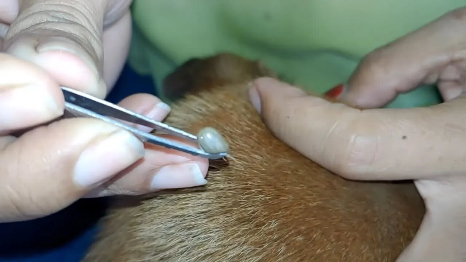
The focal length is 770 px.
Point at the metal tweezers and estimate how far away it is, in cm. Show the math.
Location: (120, 113)
Edges: (61, 89), (224, 157)
Apparent size = √((224 − 61)² + (157 − 89)²) = 177 px
Actual size ≈ 4.3 cm
Depth = focal length × actual size ÷ apparent size = 770 × 4.3 ÷ 177 = 18.7 cm
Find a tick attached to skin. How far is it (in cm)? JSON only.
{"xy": [212, 141], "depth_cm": 20.2}
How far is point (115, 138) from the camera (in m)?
0.19
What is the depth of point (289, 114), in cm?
23.6
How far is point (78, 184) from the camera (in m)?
0.20
